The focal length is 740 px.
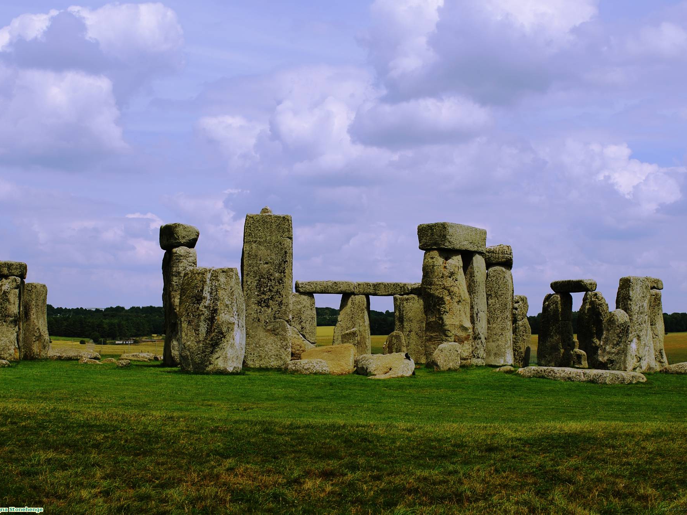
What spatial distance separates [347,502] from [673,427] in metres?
5.35

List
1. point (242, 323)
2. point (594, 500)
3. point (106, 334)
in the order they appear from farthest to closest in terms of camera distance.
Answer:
point (106, 334) → point (242, 323) → point (594, 500)

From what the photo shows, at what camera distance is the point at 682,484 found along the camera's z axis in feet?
25.1

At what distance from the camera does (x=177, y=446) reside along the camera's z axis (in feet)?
27.2

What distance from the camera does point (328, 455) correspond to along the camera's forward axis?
8.18 m

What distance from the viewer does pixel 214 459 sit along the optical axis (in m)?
7.93

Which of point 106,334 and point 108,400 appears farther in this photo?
point 106,334

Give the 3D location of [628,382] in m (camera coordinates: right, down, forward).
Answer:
(6.44, 2.82, 16.80)

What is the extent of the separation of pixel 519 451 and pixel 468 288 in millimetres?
13046

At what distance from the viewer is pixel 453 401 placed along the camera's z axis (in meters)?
13.0

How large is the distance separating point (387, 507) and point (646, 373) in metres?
15.2

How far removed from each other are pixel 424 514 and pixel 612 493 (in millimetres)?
2016

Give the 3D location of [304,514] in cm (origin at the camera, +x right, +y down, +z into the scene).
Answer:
(-36, 235, 674)

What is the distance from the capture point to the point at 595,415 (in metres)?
11.7

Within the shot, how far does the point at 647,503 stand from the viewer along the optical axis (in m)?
7.15

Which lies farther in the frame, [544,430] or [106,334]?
[106,334]

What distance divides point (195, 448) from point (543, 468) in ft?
12.5

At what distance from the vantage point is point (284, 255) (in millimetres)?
18515

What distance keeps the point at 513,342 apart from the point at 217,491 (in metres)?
19.5

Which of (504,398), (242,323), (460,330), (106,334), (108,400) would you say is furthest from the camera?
(106,334)

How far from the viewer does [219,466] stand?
25.3 feet

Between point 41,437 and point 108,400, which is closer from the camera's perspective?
point 41,437

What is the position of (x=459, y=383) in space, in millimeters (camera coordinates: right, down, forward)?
(2526, 2738, 16140)
